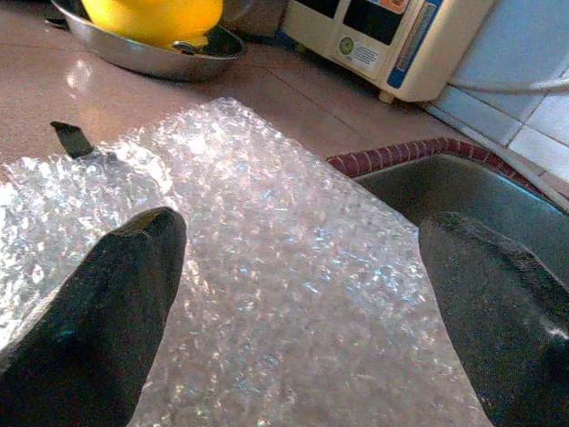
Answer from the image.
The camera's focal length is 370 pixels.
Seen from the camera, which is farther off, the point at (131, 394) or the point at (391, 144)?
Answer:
the point at (391, 144)
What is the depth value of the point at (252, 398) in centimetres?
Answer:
9.6 centimeters
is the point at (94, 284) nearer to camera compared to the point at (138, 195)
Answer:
yes
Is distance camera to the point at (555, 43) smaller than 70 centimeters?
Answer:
yes
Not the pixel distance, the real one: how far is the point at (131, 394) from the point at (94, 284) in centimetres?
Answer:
2.4 centimeters
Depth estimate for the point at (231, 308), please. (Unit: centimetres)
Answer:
11.4 centimeters
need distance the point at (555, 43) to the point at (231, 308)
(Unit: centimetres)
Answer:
53.5 centimeters
